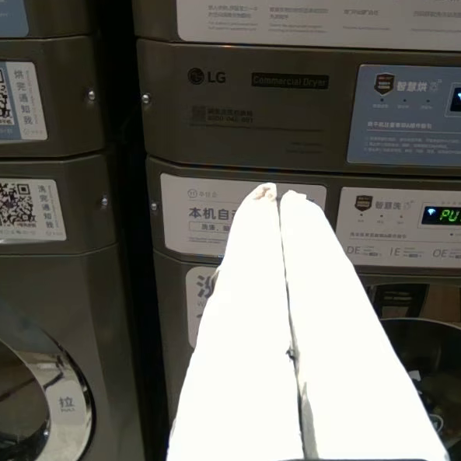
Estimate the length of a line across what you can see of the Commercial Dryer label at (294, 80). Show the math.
True size ≈ 7.7 cm
Endpoints: (251, 79), (328, 82)
Size in pixels = √((328 − 251)² + (82 − 79)²) = 77 px
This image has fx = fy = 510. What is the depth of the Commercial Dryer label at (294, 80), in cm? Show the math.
Depth = focal length × true size / size in pixels = 510 × 7.7 / 77 = 51.0 cm
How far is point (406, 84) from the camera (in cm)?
50.5
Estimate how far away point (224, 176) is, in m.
0.58
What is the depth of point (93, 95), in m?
0.57
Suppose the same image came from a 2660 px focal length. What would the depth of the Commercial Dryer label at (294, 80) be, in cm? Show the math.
Depth = focal length × true size / size in pixels = 2660 × 7.7 / 77 = 266.0 cm
